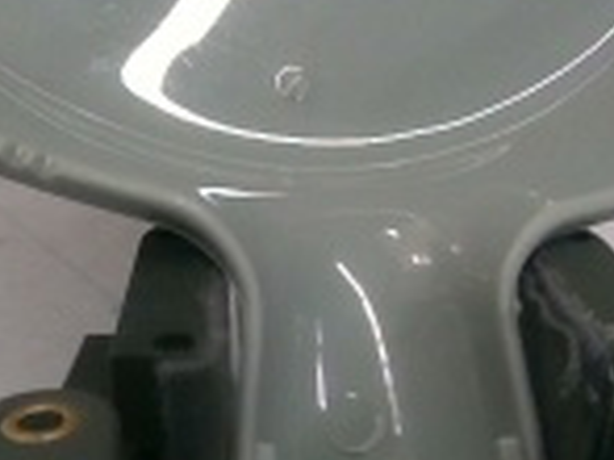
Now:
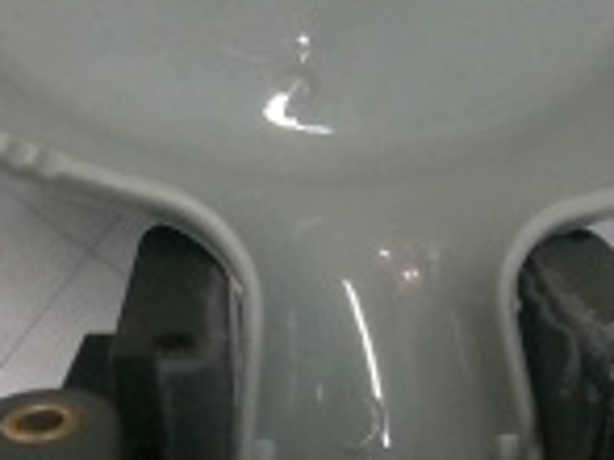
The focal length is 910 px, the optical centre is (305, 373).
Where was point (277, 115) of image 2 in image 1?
hidden
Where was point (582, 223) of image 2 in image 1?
on the gripper
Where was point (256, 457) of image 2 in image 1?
moved
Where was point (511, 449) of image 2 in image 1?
moved
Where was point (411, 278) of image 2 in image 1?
moved
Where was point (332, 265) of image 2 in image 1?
moved
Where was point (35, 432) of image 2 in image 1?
on the gripper
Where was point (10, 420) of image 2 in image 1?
on the gripper
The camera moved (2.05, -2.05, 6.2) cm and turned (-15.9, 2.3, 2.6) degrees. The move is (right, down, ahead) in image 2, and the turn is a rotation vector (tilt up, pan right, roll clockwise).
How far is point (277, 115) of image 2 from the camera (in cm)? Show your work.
Match in image 1: hidden, so can't triangulate
Depth ≈ 12.4 cm
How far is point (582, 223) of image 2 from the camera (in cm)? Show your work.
Match in image 1: it moves with the camera, so can't triangulate
Depth ≈ 10.4 cm
